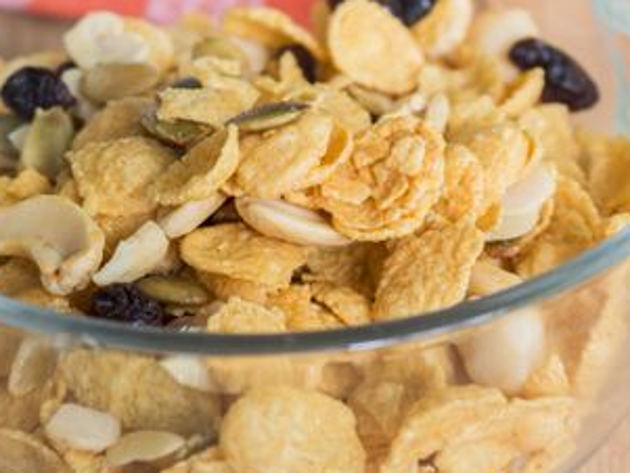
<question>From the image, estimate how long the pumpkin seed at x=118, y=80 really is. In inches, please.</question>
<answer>Around 0.5 inches long.</answer>
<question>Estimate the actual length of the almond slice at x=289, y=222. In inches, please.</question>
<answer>My estimate is 0.7 inches.</answer>
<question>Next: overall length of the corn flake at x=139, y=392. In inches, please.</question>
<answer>Somewhere around 1.0 inches.</answer>
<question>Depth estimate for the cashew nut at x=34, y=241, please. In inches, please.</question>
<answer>The camera is 17.4 inches from the cashew nut at x=34, y=241.</answer>
